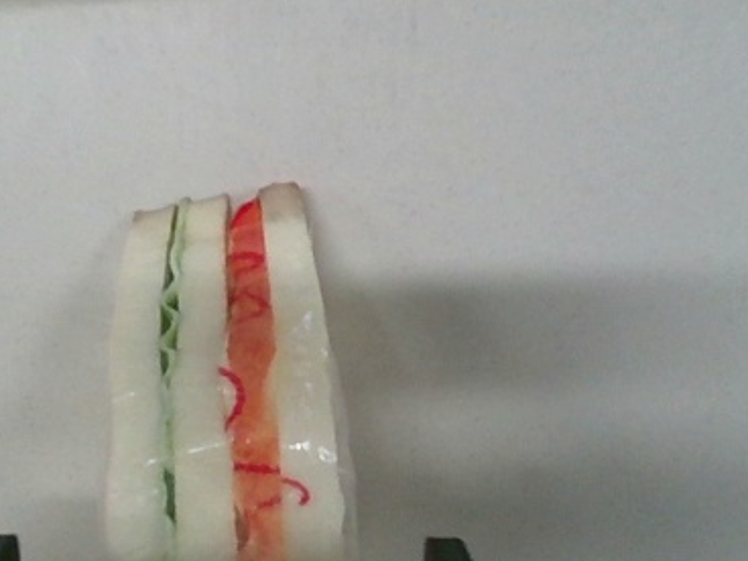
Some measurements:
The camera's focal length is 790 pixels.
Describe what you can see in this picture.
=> A wrapped sandwich, or a model of one, with white bread and green and red-orange fillings is on a plain light grey surface, with dark gripper tips at the bottom edge.
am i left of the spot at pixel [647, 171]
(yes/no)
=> Yes.
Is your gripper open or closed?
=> It looks open.
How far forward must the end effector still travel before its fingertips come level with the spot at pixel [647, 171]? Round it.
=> Roughly 7 centimeters.
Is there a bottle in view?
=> No, there is no bottle in view.
